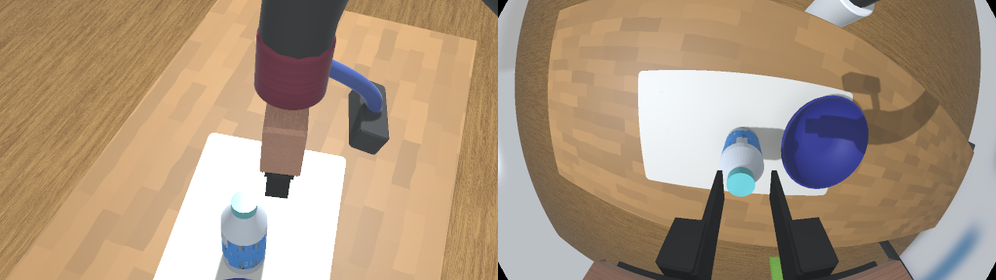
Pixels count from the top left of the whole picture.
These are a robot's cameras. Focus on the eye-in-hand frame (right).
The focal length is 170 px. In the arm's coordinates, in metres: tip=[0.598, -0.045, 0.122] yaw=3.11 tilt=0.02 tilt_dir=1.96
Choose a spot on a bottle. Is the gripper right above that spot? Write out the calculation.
Bottle: at (742, 161)
Spot straight below the gripper: (745, 122)
Error right in the picture ≈ -0.004 m
Error up in the picture ≈ -0.018 m
Picture right, in the arm's axes = (cos(yaw), sin(yaw)) = (cos(3.11), sin(3.11)) = (-1.000, 0.032)
Picture up, in the arm's axes = (-sin(yaw), cos(yaw)) = (-0.032, -1.000)
Move = error right × picture right + error up × picture up = -0.004 × (-1.000, 0.032) + (-0.018) × (-0.032, -1.000) = (0.005, 0.018) m
Target = tip + move = (0.598, -0.045) + (0.005, 0.018) = (0.603, -0.027) m
Length of the move = √(0.005² + 0.018²) = 0.019 m
Lined up (within 0.02 m)? 0.019 < 0.02, so yes
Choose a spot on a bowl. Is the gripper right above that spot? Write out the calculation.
Bowl: at (824, 141)
Spot straight below the gripper: (745, 122)
Error right in the picture ≈ 0.141 m
Error up in the picture ≈ -0.035 m
Picture right, in the arm's axes = (cos(yaw), sin(yaw)) = (cos(3.11), sin(3.11)) = (-1.000, 0.032)
Picture up, in the arm's axes = (-sin(yaw), cos(yaw)) = (-0.032, -1.000)
Move = error right × picture right + error up × picture up = 0.141 × (-1.000, 0.032) + (-0.035) × (-0.032, -1.000) = (-0.140, 0.040) m
Target = tip + move = (0.598, -0.045) + (-0.140, 0.040) = (0.458, -0.005) m
Length of the move = √((-0.140)² + 0.040²) = 0.146 m
Lined up (within 0.02 m)? 0.146 ≥ 0.02, so no
